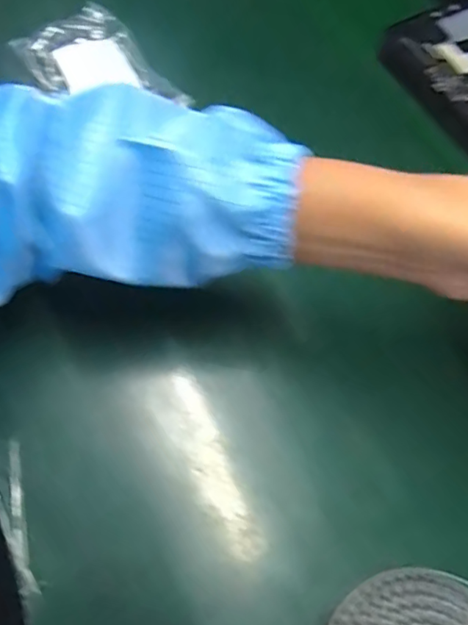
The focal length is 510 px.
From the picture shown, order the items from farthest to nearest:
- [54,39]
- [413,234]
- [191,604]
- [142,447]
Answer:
1. [54,39]
2. [142,447]
3. [191,604]
4. [413,234]

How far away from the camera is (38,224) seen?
236 mm

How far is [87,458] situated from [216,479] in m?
0.078

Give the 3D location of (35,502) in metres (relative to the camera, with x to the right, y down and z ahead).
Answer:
(-0.116, 0.110, 0.295)

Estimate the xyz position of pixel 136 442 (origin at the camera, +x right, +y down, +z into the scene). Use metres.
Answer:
(-0.061, 0.079, 0.313)

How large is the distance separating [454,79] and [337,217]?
27.7cm

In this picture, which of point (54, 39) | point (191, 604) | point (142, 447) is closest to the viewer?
point (191, 604)

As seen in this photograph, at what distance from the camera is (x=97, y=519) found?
11.57 inches

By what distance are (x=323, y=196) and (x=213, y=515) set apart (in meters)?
0.189

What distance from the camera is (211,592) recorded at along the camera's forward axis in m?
0.282

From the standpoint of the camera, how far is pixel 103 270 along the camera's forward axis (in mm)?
246

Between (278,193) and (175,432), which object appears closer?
(278,193)

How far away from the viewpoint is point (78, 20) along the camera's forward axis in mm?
408

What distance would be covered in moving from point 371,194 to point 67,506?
23.7cm

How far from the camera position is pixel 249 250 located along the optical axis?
0.241 m

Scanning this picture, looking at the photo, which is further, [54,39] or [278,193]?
[54,39]

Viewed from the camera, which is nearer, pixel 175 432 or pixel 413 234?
pixel 413 234

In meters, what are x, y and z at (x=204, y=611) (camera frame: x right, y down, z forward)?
(-0.016, 0.158, 0.279)

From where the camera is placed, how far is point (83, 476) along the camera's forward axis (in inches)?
11.94

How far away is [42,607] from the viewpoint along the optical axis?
274 millimetres

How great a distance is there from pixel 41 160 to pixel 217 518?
215 millimetres

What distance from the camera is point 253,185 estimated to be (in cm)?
22.3

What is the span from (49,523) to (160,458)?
7.2 cm
